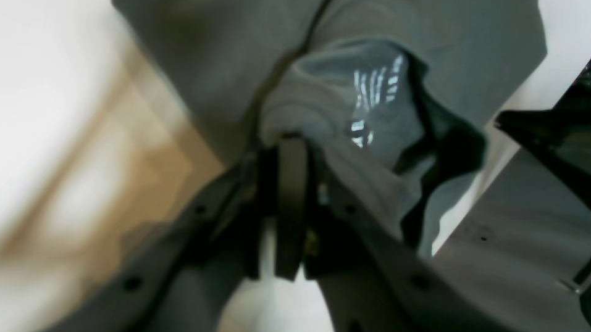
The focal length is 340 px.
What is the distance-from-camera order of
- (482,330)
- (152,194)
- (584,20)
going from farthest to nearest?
(584,20)
(152,194)
(482,330)

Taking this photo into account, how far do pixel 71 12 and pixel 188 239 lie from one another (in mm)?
85

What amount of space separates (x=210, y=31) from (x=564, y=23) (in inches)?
16.35

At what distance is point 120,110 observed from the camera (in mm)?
118

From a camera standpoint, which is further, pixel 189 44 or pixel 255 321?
pixel 255 321

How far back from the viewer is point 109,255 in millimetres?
125

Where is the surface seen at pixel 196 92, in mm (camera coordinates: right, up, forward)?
(-38, 28, 129)

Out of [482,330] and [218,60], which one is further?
[218,60]

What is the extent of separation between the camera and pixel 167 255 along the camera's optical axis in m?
0.070

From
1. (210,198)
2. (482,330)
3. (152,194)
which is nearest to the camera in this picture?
(482,330)

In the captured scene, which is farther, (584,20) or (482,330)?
(584,20)

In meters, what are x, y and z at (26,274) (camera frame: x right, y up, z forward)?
(-0.093, -0.037, 0.109)

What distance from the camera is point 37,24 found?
0.099 metres

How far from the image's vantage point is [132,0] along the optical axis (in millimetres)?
113

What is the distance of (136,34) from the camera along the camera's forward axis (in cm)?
11.7

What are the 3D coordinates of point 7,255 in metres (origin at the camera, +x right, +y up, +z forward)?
(-0.095, -0.030, 0.105)

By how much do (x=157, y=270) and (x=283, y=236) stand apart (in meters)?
0.040

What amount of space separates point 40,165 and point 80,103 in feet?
0.079

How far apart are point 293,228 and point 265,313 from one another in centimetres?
10.6

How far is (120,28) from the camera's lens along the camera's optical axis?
0.113 m

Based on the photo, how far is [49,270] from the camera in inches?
4.44

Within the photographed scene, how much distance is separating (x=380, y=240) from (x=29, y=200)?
0.365 ft

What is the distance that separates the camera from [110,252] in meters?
0.125
